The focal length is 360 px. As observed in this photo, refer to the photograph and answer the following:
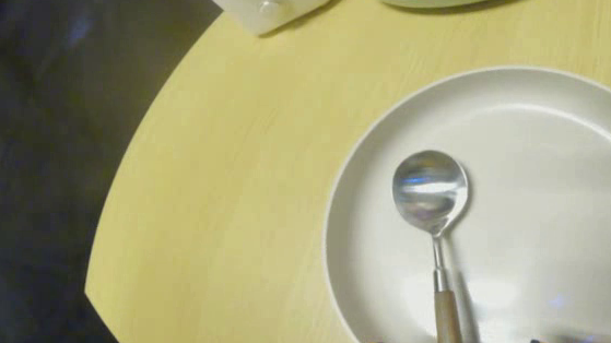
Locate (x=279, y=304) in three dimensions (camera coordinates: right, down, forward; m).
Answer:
(-0.025, 0.106, 0.245)

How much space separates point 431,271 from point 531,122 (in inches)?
4.69

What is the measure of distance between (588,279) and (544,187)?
0.06 meters

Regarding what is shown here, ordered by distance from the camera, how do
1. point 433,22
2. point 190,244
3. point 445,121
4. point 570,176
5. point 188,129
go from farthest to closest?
point 188,129 > point 190,244 > point 433,22 > point 445,121 > point 570,176

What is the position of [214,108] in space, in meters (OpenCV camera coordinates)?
(-0.115, -0.086, 0.422)

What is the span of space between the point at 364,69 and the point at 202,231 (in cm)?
22.2

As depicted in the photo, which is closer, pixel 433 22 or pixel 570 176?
pixel 570 176

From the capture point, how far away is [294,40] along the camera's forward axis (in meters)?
0.38

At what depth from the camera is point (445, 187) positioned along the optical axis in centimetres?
18.7

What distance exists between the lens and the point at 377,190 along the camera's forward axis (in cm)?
21.9

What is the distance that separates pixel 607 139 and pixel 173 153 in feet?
1.51

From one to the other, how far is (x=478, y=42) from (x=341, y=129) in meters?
0.13

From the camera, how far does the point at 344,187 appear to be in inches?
8.59

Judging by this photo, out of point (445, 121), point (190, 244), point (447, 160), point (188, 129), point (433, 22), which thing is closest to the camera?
point (447, 160)

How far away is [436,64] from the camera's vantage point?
253mm

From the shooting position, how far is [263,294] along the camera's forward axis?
0.26 m

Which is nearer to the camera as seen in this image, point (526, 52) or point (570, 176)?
point (570, 176)

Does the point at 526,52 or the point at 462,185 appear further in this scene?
the point at 526,52

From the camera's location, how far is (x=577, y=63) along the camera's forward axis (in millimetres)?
188

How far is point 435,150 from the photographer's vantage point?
0.20 m

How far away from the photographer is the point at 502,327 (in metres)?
0.14

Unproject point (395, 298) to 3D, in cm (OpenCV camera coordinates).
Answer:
(4.7, 8.2, 18.6)

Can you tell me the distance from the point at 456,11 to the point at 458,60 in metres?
0.08
